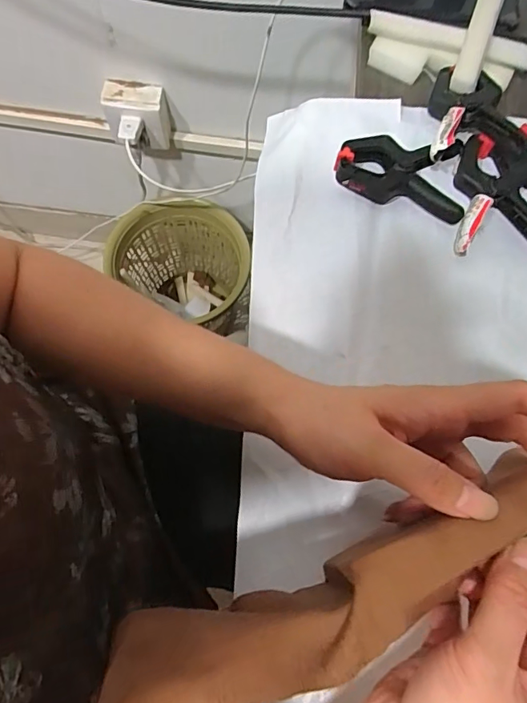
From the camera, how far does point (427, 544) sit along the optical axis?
21.0cm

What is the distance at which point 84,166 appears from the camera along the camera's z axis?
3.076ft

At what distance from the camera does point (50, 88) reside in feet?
2.427

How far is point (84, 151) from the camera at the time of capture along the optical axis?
90.3cm

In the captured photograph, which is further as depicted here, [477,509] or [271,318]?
[271,318]

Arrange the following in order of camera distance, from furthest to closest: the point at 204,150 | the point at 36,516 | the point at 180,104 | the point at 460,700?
the point at 204,150 > the point at 180,104 > the point at 36,516 > the point at 460,700

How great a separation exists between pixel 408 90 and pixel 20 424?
16.64 inches

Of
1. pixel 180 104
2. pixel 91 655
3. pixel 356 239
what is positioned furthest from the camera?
pixel 180 104

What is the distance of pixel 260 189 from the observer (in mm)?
434

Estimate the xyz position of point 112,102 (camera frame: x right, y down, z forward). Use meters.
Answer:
(-0.219, -0.362, 0.701)

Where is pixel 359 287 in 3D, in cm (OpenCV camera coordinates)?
(7.6, -5.1, 38.3)

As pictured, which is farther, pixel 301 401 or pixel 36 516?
pixel 301 401

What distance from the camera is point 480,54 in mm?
403

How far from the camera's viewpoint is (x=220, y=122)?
0.752 meters

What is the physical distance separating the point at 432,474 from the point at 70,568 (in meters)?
0.176

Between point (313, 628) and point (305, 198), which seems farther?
point (305, 198)

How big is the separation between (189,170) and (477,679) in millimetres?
861

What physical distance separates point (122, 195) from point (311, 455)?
92.2cm

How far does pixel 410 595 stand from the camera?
0.199m

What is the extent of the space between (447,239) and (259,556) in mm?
292

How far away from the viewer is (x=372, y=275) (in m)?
0.384

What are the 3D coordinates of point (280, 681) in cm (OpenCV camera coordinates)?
(0.6, 12.5, 18.2)

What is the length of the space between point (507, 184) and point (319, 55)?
35.1cm
